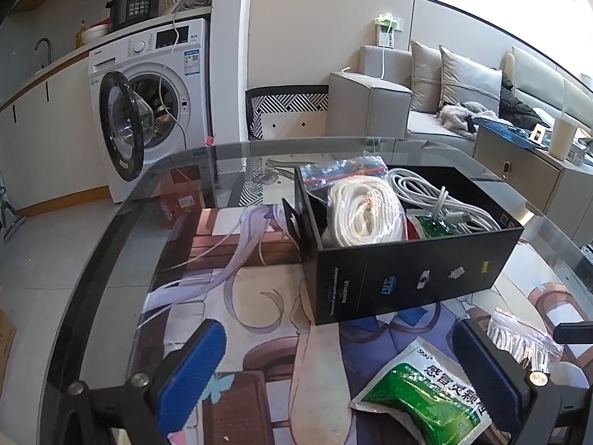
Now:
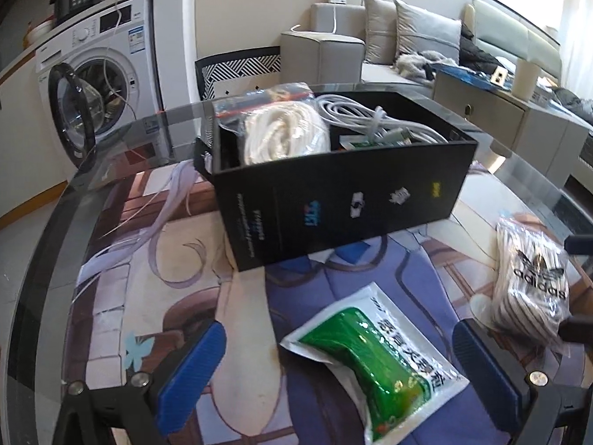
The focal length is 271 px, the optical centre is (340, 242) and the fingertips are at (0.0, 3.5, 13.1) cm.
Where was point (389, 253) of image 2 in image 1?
[441, 318]
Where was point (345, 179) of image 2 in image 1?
[418, 260]
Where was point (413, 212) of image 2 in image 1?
[463, 284]
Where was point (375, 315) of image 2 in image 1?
[425, 363]
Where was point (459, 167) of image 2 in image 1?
[506, 249]
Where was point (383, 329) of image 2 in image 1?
[431, 375]
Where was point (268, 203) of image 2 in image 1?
[357, 276]
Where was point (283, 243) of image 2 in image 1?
[359, 306]
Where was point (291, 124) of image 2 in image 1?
[374, 202]
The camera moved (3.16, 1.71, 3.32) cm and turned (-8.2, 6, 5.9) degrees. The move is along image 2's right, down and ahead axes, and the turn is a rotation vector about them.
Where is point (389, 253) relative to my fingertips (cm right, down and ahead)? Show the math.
In image 1: (441, 318)
Lens distortion: too large to triangulate
Depth ~ 18.8 cm
Right of the camera = (x - centre x) * depth / focal length = (389 - 340) * 18.8 / 271 = 3.4 cm
Down from the camera = (y - centre y) * depth / focal length = (253 - 242) * 18.8 / 271 = 0.8 cm
From the fingertips = (right, down, depth) - fingertips = (3.4, 0.8, 18.8) - (0.0, 3.5, 13.1) = (3.4, -2.7, 5.7) cm
Between the fingers? no
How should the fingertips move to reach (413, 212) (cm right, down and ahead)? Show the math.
In image 1: (463, 284)
Lens distortion: too large to triangulate
Depth ~ 19.5 cm
Right of the camera ~ 5.4 cm
Down from the camera ~ -2.2 cm
From the fingertips = (right, down, depth) - fingertips = (5.4, -2.2, 19.5) - (0.0, 3.5, 13.1) = (5.4, -5.7, 6.4) cm
Between the fingers? no
